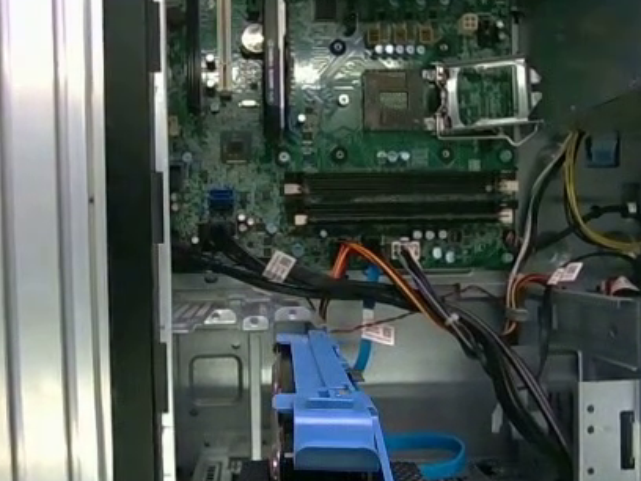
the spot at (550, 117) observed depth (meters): 0.42
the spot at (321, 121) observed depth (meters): 0.44
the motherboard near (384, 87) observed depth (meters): 0.44
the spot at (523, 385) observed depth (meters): 0.37
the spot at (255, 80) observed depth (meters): 0.43
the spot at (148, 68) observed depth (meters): 0.27
